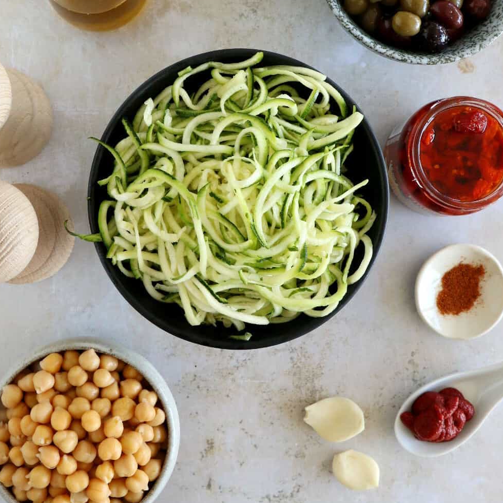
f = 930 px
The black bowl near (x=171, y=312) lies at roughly 529 mm from the camera.
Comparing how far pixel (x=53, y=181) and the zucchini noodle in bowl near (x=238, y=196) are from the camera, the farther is pixel (x=53, y=181).
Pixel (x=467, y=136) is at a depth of 558 mm.
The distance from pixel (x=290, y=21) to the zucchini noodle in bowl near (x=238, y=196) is 158 mm.
